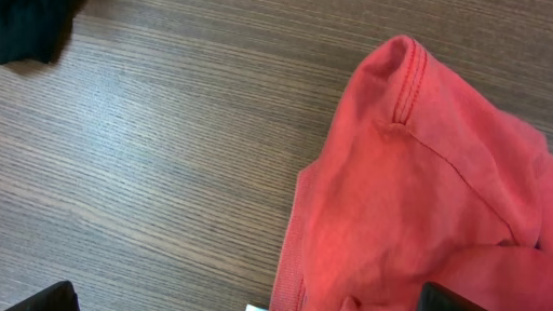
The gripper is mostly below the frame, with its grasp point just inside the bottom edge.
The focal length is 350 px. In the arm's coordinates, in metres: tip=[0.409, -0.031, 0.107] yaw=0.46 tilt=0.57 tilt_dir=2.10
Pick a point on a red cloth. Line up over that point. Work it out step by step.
Red cloth: pixel (440, 201)
Going straight down, the gripper lands at: (255, 254)
Error right in the image ≈ 0.102 m
Error up in the image ≈ 0.032 m
Image right, in the arm's axes = (cos(yaw), sin(yaw)) = (cos(0.46), sin(0.46)) = (0.896, 0.444)
Image up, in the arm's axes = (-sin(yaw), cos(yaw)) = (-0.444, 0.896)
Move = error right · image right + error up · image up = 0.102 · (0.896, 0.444) + 0.032 · (-0.444, 0.896) = (0.077, 0.074) m
Goal = tip + move = (0.409, -0.031) + (0.077, 0.074) = (0.486, 0.043) m
Length of the move = √(0.077² + 0.074²) = 0.107 m
Lined up already (within 0.02 m)? 0.107 ≥ 0.02, so no
